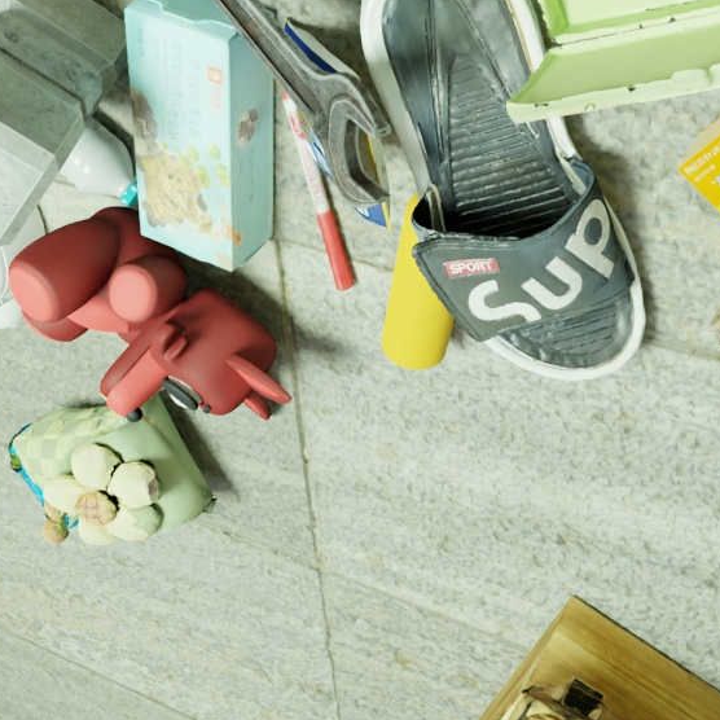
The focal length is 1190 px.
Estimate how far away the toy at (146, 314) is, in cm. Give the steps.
Edges: (53, 230), (267, 419)
True size across the line of sight ≈ 19.9 cm
Apparent size = sqrt((267 - 53)^2 + (419 - 230)^2) = 286 px
Depth = focal length * true size / apparent size = 1190 * 19.9 / 286 = 82.8 cm
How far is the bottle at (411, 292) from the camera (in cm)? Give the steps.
Edges: (425, 202), (395, 364)
True size across the line of sight ≈ 10.0 cm
Apparent size = sqrt((425 - 395)^2 + (364 - 202)^2) = 165 px
Depth = focal length * true size / apparent size = 1190 * 10.0 / 165 = 72.1 cm
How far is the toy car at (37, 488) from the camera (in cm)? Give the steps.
Edges: (18, 432), (65, 529)
True size across the line of sight ≈ 9.8 cm
Apparent size = sqrt((65 - 18)^2 + (529 - 432)^2) = 108 px
Depth = focal length * true size / apparent size = 1190 * 9.8 / 108 = 108.0 cm
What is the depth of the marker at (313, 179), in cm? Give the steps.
Edges: (291, 99), (346, 289)
True size across the line of sight ≈ 12.6 cm
Apparent size = sqrt((346 - 291)^2 + (289 - 99)^2) = 198 px
Depth = focal length * true size / apparent size = 1190 * 12.6 / 198 = 75.7 cm
